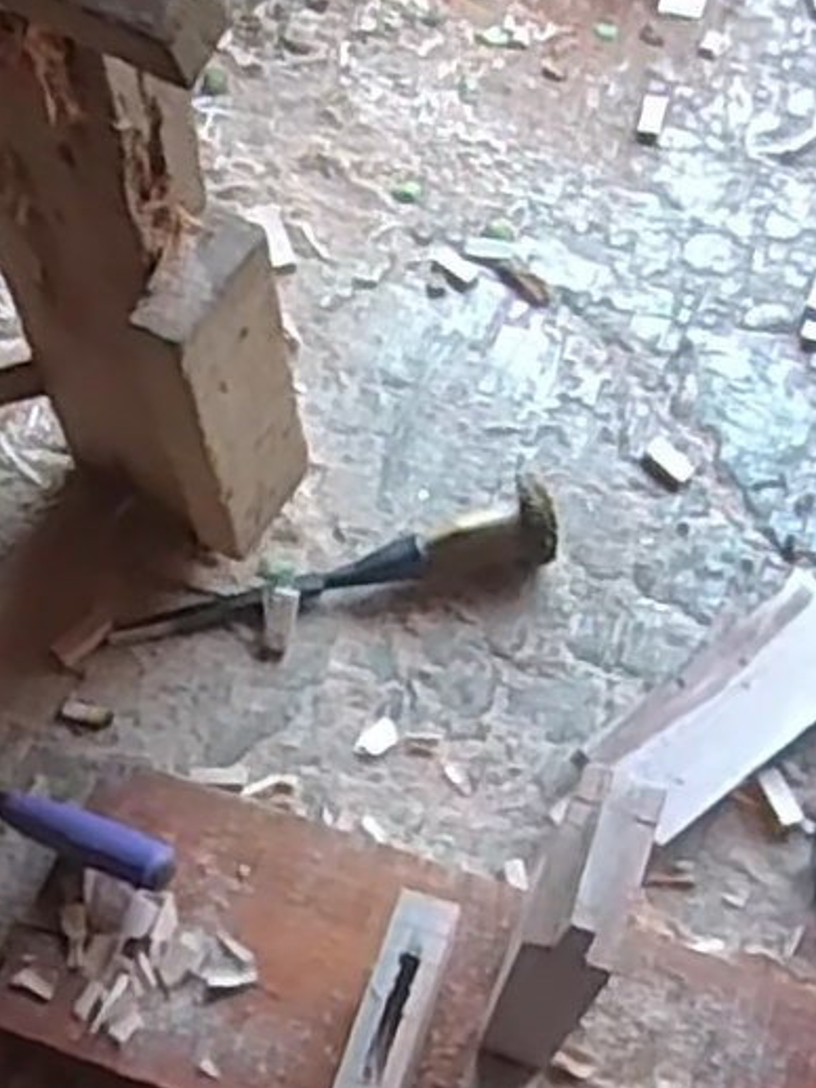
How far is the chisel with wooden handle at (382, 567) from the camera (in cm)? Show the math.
Edges: (114, 642), (544, 484)
True size: about 27.9 cm
Size in the image = sqrt((544 - 114)^2 + (642 - 484)^2) = 458 px
Focal length: about 1440 px
Depth = focal length * true size / size in the image = 1440 * 27.9 / 458 = 87.7 cm
